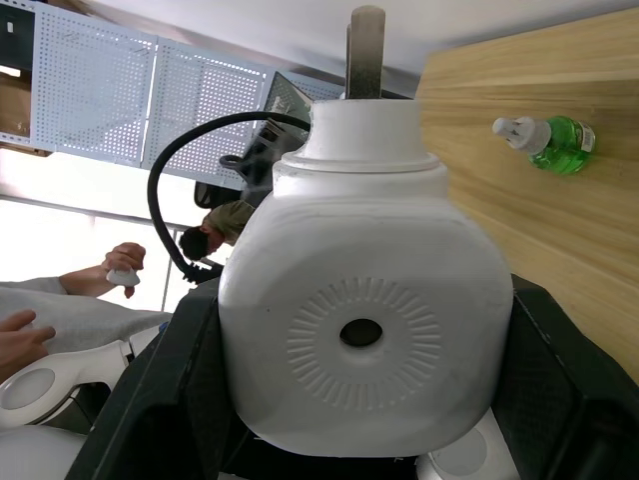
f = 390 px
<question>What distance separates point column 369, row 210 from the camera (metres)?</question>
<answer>0.068</answer>
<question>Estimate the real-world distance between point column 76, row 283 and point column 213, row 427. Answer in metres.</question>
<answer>0.963</answer>
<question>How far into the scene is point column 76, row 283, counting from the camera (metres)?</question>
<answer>0.873</answer>
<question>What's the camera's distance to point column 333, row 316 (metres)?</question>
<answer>0.072</answer>
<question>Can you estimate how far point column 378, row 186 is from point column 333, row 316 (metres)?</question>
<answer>0.025</answer>
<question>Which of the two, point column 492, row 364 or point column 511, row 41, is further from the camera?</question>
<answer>point column 511, row 41</answer>
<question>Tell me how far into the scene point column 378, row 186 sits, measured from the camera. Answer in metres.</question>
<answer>0.069</answer>
